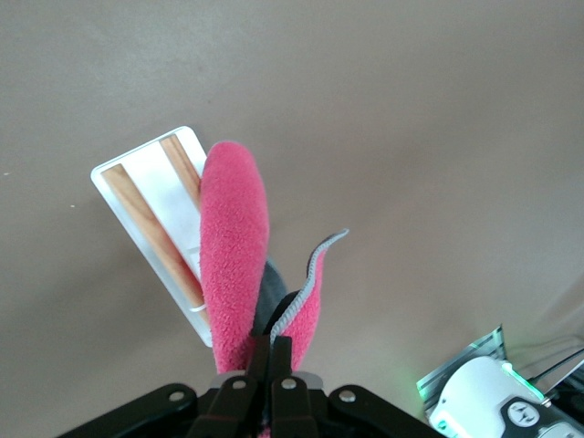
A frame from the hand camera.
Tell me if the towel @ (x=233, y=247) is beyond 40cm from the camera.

No.

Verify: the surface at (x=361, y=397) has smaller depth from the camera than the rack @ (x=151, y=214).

Yes.

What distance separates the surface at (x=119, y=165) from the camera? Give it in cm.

33.5cm.

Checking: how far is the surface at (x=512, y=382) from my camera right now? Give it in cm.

57.2cm.

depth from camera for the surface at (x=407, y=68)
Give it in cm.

43.4cm.

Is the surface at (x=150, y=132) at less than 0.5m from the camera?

Yes.

